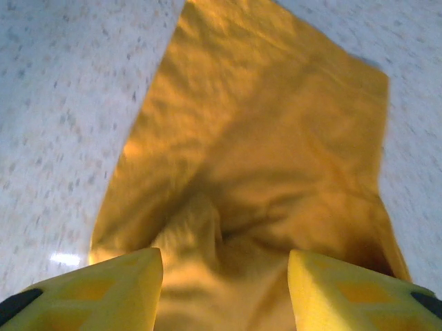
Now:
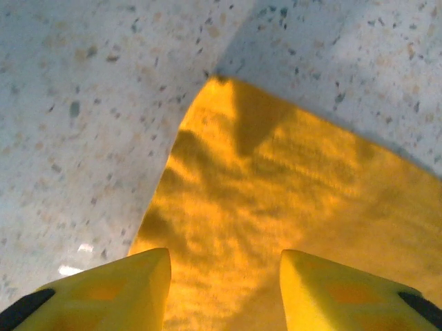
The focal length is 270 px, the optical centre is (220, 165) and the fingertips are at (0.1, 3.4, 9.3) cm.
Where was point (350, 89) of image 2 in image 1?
out of view
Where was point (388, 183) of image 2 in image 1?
[315, 49]
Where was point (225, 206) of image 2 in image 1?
[214, 57]
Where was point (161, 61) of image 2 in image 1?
out of view
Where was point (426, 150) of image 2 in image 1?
[335, 33]
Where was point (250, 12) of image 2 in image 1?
out of view
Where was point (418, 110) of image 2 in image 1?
[326, 4]
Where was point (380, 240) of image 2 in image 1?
[314, 89]
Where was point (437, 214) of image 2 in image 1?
[347, 74]
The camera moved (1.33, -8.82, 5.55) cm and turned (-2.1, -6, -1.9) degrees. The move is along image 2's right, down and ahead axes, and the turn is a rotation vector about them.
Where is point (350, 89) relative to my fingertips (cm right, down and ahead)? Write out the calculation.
Same point in image 1: out of view, so can't triangulate
Depth ~ 10.1 cm
Right of the camera = (x - centre x) * depth / focal length = (350 - 220) * 10.1 / 270 = 4.9 cm
Down from the camera = (y - centre y) * depth / focal length = (89 - 165) * 10.1 / 270 = -2.8 cm
From the fingertips = (right, down, depth) - fingertips = (4.9, -2.8, 10.1) - (0.1, 3.4, 9.3) = (4.8, -6.2, 0.8) cm
Between the fingers? no
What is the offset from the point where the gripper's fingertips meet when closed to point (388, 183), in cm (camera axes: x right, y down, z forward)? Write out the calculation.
Same point in image 1: (315, 49)
Lens distortion: small
Without the rotation = (315, 49) rotated by (2.1, 6, 1.9) degrees = (354, 35)
Parallax in y = 35 - 183 = -148 px
Pixels from centre = 35 - 165 = -130 px
Depth = (focal length * move down - pixels from centre * move ahead) / parallax = (270 * (-8.82) - (-130) * 5.55) / (-148) = (-2381.4 - (-721.5)) / (-148) = -1659.9 / (-148) = 11.2 cm
Right of the camera = (x - centre x) * depth / focal length = (388 - 220) * 11.2 / 270 = 7.0 cm
Down from the camera = (y - centre y) * depth / focal length = (183 - 165) * 11.2 / 270 = 0.7 cm
From the fingertips = (right, down, depth) - fingertips = (7.0, 0.7, 11.2) - (0.1, 3.4, 9.3) = (6.9, -2.7, 1.9) cm
Between the fingers? no
